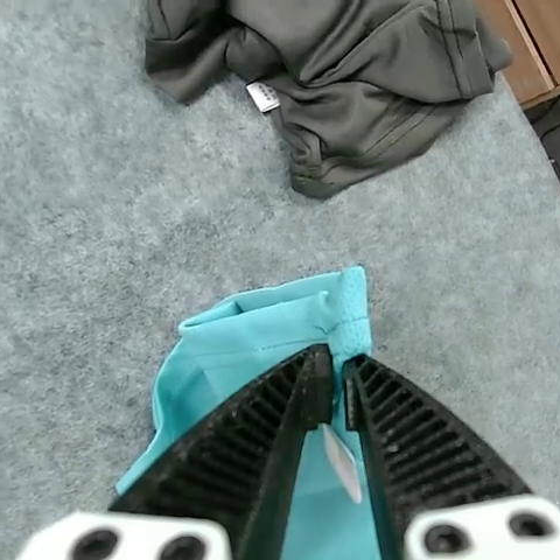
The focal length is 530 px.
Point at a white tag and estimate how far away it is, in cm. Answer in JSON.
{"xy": [265, 98], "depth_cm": 28.0}
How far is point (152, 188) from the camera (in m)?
0.25
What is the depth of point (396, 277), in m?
0.32
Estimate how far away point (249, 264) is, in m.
0.27
